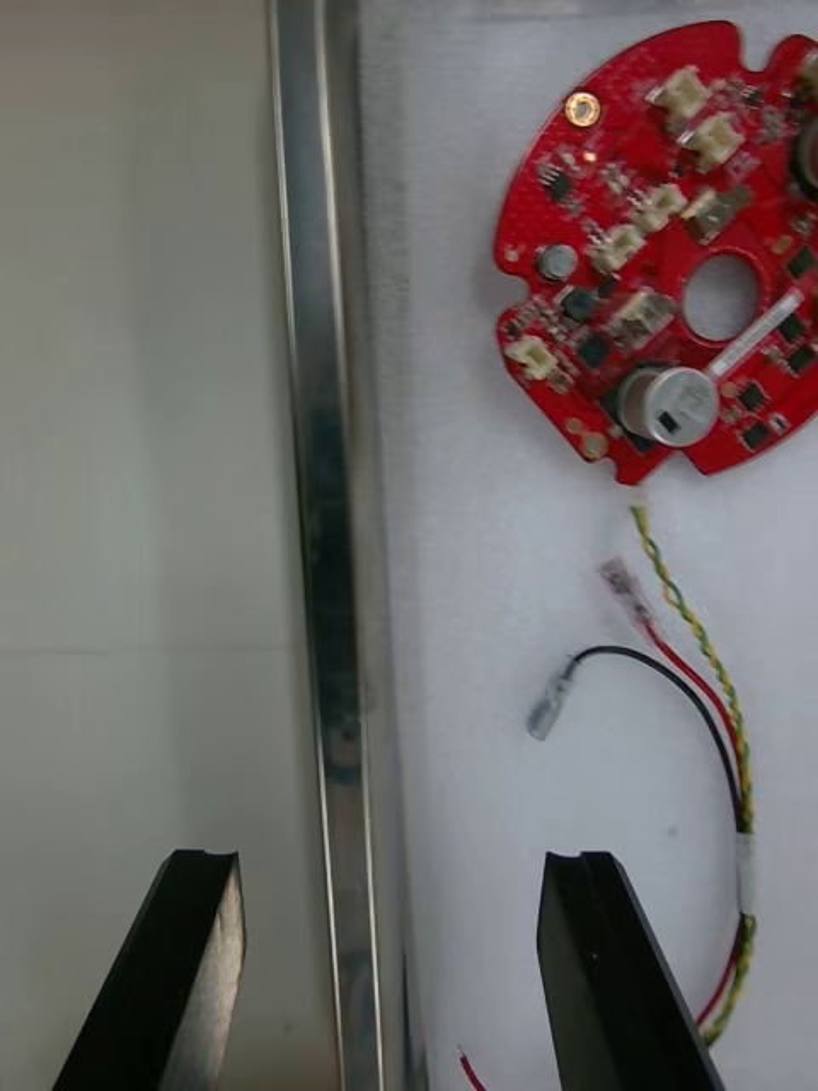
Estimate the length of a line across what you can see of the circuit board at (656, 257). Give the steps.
Actual size ≈ 8.9 cm
Opposite edges: (656, 36), (656, 467)
Size in pixels = 467 - 36 = 431 px
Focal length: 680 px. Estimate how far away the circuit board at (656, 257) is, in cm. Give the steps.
Distance from the camera = focal length × actual size / size in pixels = 680 × 8.9 / 431 = 14.0 cm
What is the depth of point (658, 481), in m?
0.162
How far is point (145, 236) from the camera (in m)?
0.158
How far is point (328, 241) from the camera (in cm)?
13.9
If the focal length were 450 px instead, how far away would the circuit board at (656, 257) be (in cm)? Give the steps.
Distance from the camera = focal length × actual size / size in pixels = 450 × 8.9 / 431 = 9.3 cm
